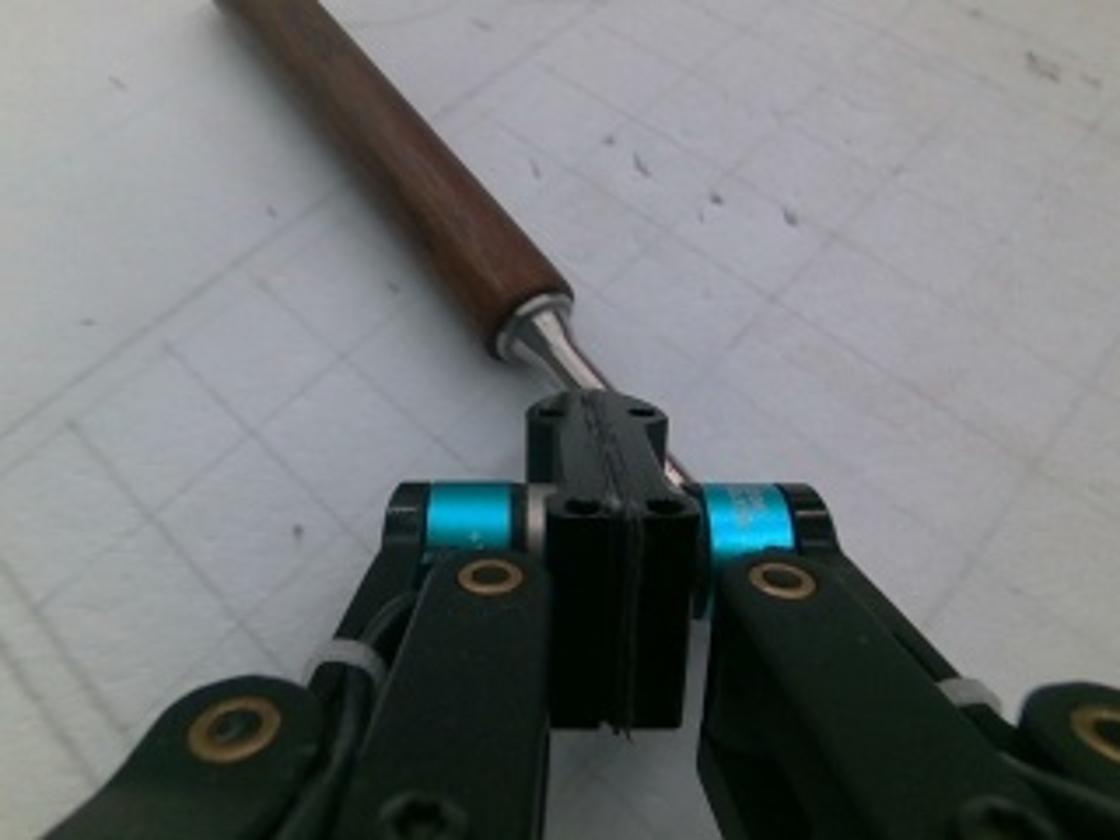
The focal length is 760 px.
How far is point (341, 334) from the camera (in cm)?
13.2
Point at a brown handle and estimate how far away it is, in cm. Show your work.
Position in the image: (390, 159)
Endpoints: (364, 171), (425, 125)
Apparent span = sqrt((425 - 364)^2 + (171 - 125)^2) = 76 px
Actual span ≈ 1.4 cm
Depth = focal length * actual span / apparent span = 760 * 1.4 / 76 = 14.0 cm
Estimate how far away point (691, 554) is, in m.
0.074
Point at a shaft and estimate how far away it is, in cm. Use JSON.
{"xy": [565, 348], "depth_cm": 10.8}
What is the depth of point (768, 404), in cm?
12.3
